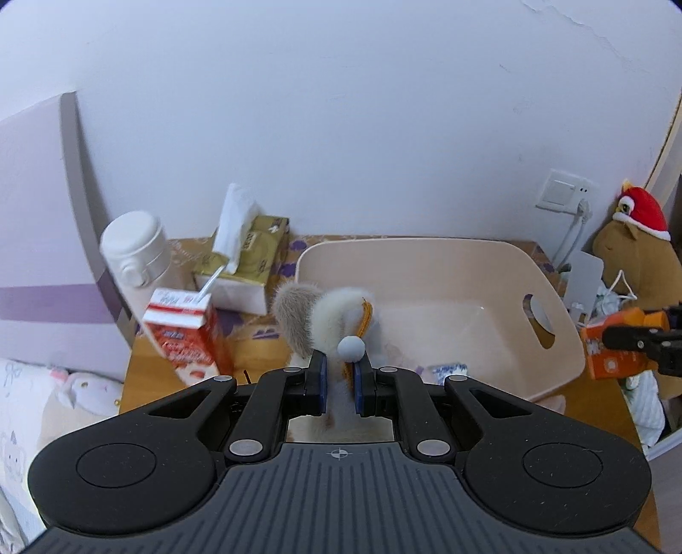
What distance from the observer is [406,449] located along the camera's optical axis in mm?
54

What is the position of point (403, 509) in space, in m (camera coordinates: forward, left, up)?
(0.036, -0.012, -0.043)

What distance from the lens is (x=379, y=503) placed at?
3.8 centimetres

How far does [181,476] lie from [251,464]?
0.055ft

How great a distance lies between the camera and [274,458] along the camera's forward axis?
0.159 ft

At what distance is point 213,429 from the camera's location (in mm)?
60

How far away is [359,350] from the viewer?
0.11 meters

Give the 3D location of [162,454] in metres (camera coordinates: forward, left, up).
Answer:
(0.041, 0.042, -0.039)

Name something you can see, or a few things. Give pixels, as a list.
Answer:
- beige bin (550, 294)
- furry plush toy (324, 318)

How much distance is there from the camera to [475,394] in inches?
2.96

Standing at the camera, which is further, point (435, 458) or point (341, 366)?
point (341, 366)

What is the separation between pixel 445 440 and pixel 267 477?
43 millimetres

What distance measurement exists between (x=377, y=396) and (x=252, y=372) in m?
0.23

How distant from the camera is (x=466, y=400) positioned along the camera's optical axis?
0.07 m

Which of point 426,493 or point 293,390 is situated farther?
point 293,390

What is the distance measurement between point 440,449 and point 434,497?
0.047 feet

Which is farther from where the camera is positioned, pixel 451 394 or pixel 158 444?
pixel 451 394

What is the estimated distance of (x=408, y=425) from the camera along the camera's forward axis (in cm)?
6.1
